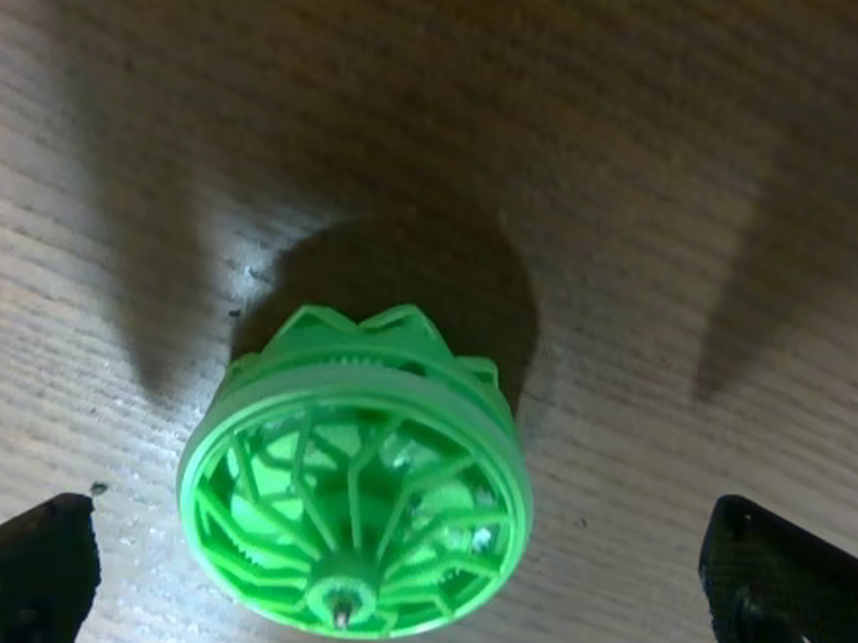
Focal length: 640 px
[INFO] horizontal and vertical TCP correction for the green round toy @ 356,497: Left by 0.1 inches, up by 0.6 inches.
